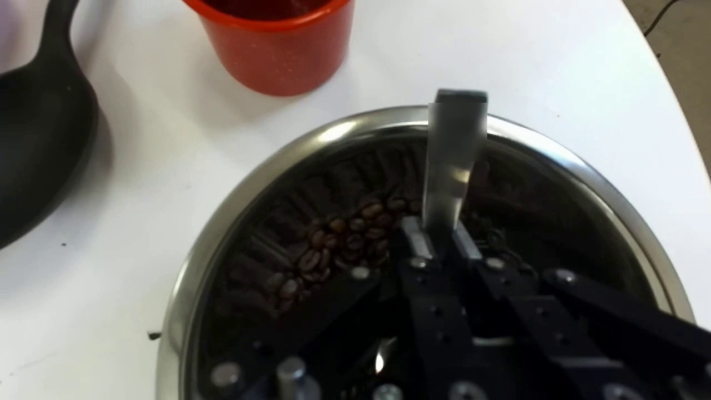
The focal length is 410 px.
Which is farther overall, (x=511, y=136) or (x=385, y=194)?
(x=385, y=194)

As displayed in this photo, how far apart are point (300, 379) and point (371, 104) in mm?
192

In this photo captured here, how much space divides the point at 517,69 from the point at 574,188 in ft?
0.369

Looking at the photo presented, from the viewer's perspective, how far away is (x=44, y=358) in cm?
21.2

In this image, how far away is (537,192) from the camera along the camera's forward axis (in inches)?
7.38

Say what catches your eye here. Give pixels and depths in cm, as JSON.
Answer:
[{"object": "spoon", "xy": [449, 178], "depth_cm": 14.2}, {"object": "silver bowl", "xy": [334, 132], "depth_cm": 17.5}]

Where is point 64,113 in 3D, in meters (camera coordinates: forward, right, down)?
(0.214, -0.152, -0.046)

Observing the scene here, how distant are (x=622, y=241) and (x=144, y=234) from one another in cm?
23.7

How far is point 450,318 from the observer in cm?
9.5

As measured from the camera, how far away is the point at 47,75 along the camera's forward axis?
8.61 inches

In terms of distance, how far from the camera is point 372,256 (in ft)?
0.695

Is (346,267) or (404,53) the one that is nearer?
(346,267)

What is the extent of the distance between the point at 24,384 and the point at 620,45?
398mm

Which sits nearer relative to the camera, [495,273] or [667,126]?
[495,273]

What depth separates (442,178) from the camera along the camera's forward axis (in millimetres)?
143

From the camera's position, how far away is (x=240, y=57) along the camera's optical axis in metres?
0.198

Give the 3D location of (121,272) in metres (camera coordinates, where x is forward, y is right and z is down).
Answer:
(0.223, -0.127, 0.040)

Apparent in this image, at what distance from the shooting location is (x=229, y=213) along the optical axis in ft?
0.553
